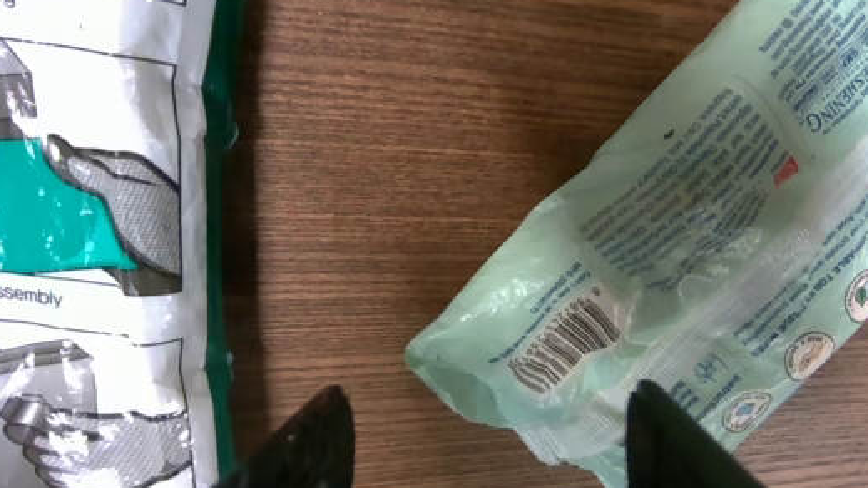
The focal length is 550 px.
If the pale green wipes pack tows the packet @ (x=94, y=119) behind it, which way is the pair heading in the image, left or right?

right

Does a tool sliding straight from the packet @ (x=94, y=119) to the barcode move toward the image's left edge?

no

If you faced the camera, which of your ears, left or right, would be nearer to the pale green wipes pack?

left

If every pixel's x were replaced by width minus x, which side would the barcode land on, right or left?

left

